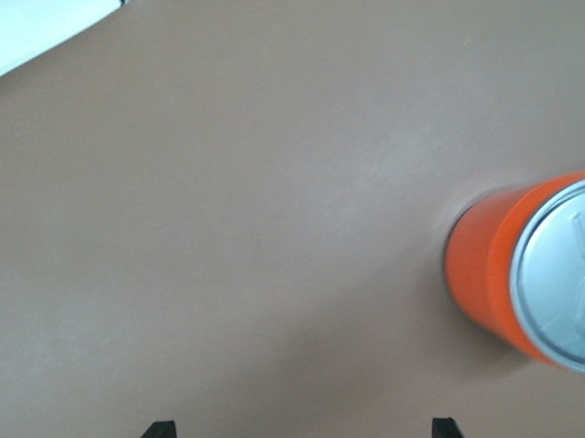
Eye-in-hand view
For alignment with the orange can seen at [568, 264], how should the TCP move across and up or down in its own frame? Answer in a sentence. Move 8.0 inches right and 1.6 inches up.
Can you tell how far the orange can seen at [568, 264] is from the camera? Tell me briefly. 13.7 inches from the camera.
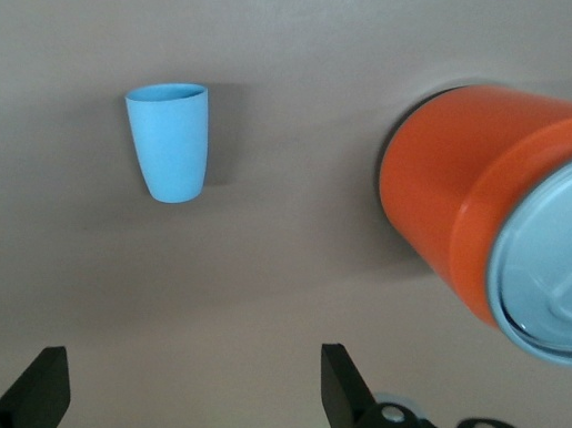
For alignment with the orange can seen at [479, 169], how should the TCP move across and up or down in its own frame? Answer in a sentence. Move 7.6 inches right and 2.5 inches up.
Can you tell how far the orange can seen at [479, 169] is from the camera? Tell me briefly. 11.8 inches from the camera.
